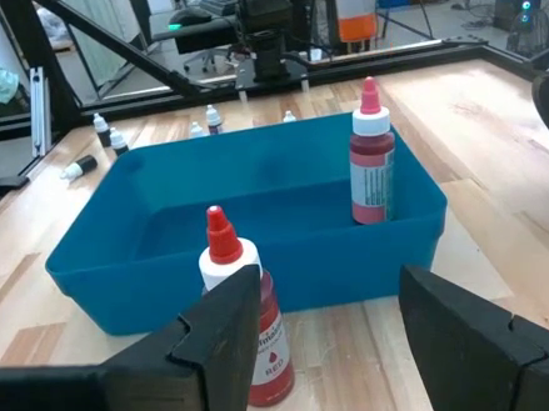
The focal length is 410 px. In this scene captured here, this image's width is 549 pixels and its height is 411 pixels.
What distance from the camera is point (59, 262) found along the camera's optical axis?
10.38 inches

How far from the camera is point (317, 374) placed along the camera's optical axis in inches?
9.35

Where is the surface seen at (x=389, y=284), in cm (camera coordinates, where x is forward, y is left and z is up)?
(27.1, -7.8, -5.3)

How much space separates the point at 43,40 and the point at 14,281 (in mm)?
456

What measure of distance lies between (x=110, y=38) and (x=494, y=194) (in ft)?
2.057

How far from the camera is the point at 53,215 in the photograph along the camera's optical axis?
18.30 inches

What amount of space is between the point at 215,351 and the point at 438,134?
469 mm

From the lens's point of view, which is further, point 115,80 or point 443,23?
point 115,80

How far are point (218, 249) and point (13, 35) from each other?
667 millimetres

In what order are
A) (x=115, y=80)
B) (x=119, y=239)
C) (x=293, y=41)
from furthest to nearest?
1. (x=115, y=80)
2. (x=293, y=41)
3. (x=119, y=239)

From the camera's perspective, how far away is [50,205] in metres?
0.488

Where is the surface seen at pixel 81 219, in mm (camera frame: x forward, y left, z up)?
(300, 140, -10)

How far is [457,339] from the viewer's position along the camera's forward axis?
7.5 cm

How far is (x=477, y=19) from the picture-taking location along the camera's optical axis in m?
3.424

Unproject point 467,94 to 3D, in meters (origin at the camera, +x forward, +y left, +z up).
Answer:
(0.564, -0.272, 0.157)

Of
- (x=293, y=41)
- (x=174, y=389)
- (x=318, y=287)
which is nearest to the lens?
(x=174, y=389)

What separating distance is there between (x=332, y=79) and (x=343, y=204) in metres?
0.403

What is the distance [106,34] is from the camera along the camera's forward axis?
2.224 ft

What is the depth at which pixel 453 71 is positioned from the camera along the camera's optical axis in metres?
0.659

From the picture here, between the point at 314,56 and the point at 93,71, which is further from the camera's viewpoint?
the point at 93,71

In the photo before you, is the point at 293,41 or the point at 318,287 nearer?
the point at 318,287

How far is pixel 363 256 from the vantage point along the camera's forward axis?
25.3 cm

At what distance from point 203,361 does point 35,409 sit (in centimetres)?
2.6
